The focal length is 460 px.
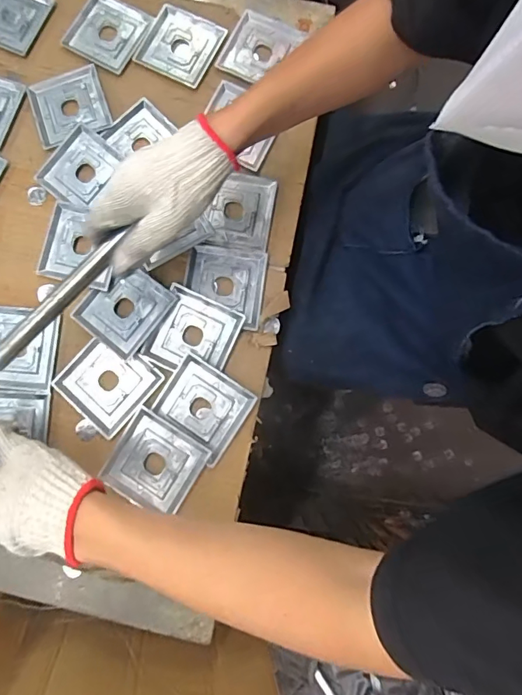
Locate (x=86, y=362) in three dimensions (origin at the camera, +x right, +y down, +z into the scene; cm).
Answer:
(-19.4, 1.4, 49.3)

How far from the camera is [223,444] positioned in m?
0.51

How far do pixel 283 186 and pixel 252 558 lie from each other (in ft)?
1.24

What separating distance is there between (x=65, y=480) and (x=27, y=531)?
47 mm

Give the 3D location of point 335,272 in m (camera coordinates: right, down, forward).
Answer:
(0.088, -0.094, 0.562)

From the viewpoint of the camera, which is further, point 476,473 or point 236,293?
point 476,473

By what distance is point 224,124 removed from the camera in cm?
34.4

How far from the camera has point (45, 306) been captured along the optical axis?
1.224ft

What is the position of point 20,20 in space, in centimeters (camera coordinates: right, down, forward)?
(-30.4, -41.7, 49.6)

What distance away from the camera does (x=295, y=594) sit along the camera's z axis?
34.1 cm

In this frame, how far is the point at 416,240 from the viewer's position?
488 millimetres

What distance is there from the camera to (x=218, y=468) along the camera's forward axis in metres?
0.52

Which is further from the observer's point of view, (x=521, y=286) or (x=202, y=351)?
(x=202, y=351)

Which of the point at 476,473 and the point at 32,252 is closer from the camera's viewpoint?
the point at 32,252

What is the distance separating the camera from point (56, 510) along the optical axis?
37.7 cm

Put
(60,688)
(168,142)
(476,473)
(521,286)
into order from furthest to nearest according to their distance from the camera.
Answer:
(476,473) > (60,688) > (168,142) > (521,286)

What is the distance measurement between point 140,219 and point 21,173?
0.25m

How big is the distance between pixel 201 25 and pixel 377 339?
0.43m

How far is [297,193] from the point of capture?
524 mm

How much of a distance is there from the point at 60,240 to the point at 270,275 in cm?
24.4

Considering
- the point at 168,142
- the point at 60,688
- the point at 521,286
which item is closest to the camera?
the point at 521,286

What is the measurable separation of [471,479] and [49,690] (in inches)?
40.50

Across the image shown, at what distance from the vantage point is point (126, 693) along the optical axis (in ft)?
1.58
